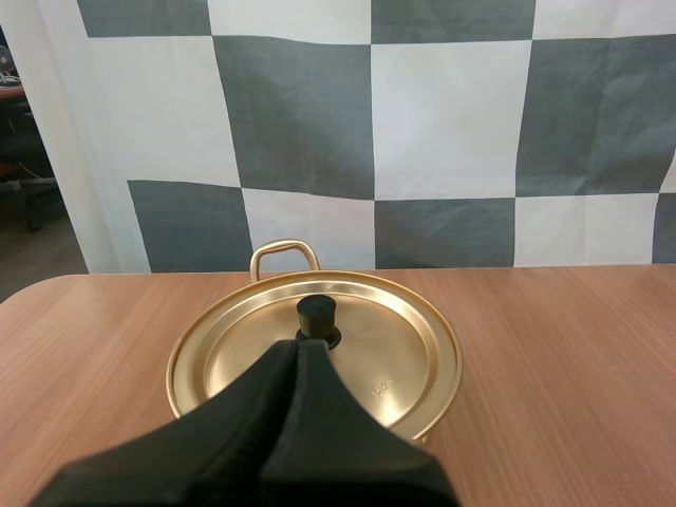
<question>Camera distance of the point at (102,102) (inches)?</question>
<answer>~18.4 inches</answer>
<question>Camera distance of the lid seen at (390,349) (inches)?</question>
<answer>~9.9 inches</answer>
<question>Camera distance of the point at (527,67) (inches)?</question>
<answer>~16.1 inches</answer>
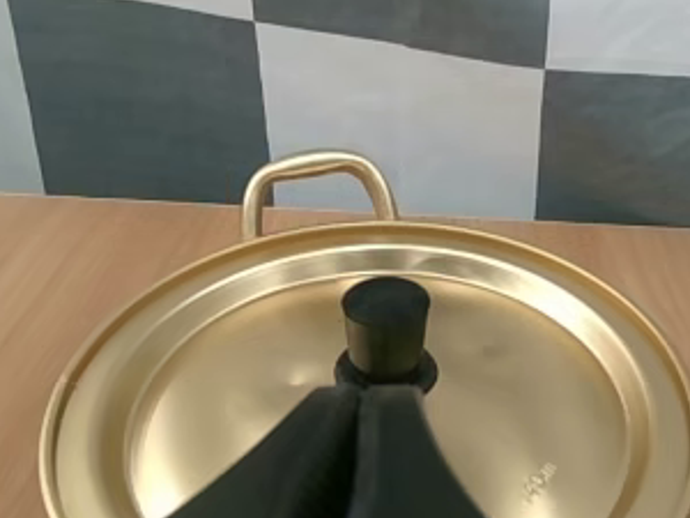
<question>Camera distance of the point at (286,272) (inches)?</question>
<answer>~11.7 inches</answer>
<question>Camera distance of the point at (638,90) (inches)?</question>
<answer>~17.1 inches</answer>
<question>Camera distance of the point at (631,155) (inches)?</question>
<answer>~17.5 inches</answer>
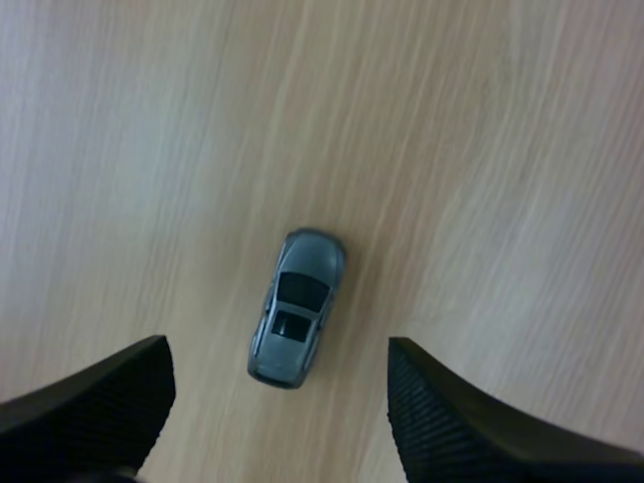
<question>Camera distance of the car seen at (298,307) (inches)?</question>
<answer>~6.2 inches</answer>
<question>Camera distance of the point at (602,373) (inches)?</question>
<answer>~6.7 inches</answer>
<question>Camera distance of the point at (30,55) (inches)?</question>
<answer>~6.7 inches</answer>
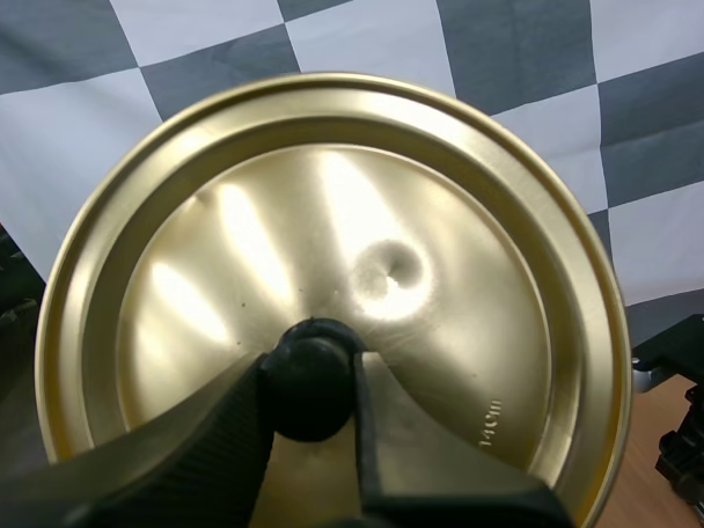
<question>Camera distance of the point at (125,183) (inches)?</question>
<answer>~6.0 inches</answer>
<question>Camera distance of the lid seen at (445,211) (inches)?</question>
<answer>~5.9 inches</answer>
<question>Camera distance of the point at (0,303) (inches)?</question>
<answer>~96.6 inches</answer>
